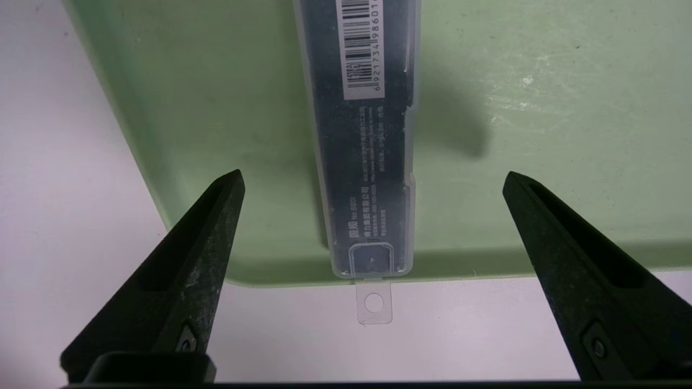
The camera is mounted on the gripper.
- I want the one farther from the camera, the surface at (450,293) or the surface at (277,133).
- The surface at (450,293).
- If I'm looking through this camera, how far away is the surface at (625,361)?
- About 69 millimetres.
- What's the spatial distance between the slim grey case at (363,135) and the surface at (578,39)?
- About 78 millimetres.
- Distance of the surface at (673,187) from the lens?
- About 146 millimetres.
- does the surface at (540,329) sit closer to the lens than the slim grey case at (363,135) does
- No.
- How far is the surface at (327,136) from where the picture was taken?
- About 119 millimetres.
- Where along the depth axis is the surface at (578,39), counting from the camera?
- About 115 millimetres.
